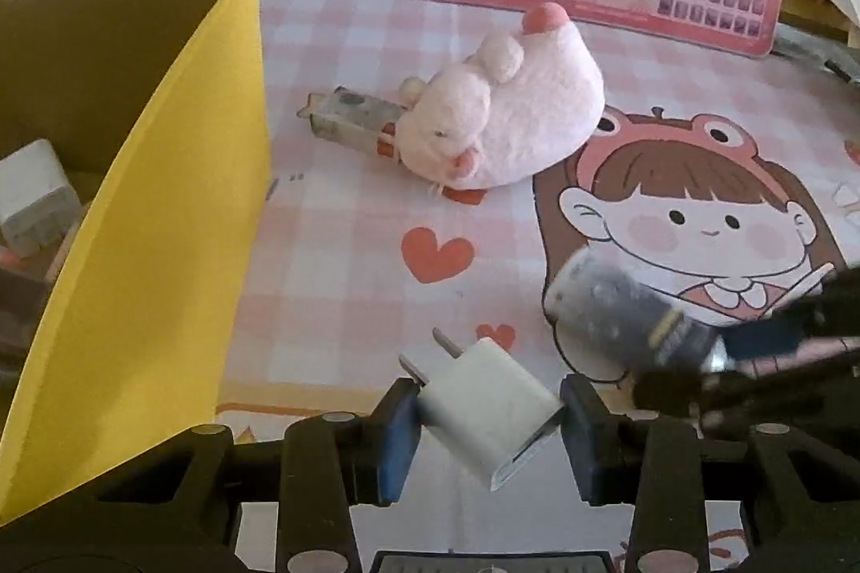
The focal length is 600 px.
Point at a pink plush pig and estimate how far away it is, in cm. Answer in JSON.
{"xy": [504, 114], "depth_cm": 27.3}
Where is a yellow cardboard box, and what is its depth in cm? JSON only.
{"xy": [139, 70], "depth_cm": 23.0}
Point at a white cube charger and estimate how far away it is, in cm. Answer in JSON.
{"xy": [37, 204], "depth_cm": 22.1}
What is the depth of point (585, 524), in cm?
20.4
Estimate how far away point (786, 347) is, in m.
0.22
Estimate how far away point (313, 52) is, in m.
0.38
